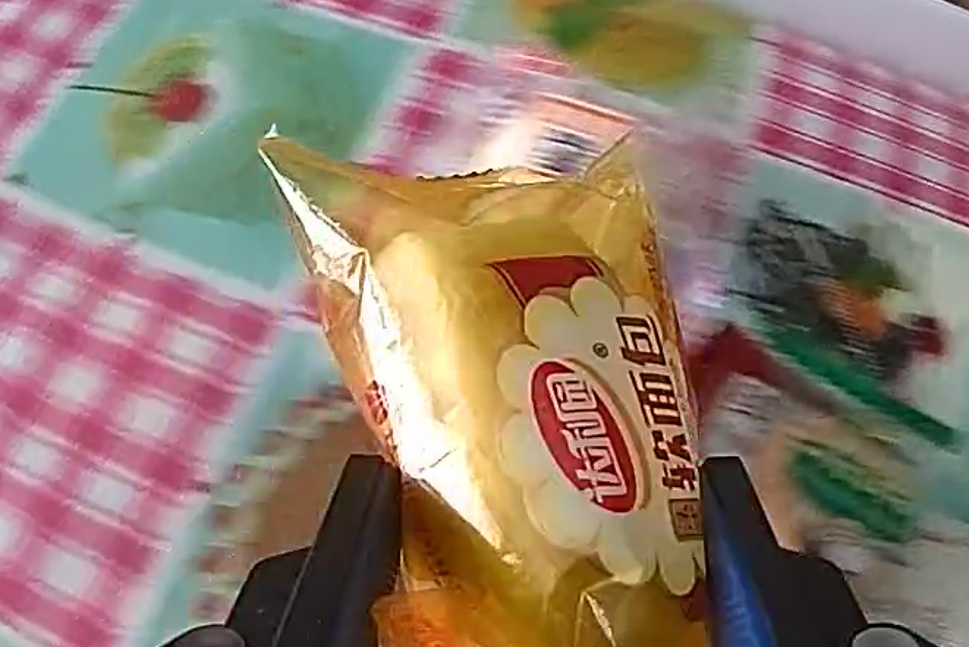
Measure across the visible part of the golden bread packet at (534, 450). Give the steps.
Real span ≈ 3.8 cm
Edges: (404, 483), (693, 412)
Span in the image = √((693 - 404)² + (483 - 412)²) = 298 px
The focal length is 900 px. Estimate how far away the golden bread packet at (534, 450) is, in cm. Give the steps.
Distance from the camera = focal length · real span / span in the image = 900 · 3.8 / 298 = 11.5 cm
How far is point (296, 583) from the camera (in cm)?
8.7
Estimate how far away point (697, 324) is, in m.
0.267
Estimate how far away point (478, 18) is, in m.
0.347
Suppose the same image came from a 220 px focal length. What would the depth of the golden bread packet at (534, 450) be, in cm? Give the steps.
Distance from the camera = focal length · real span / span in the image = 220 · 3.8 / 298 = 2.8 cm
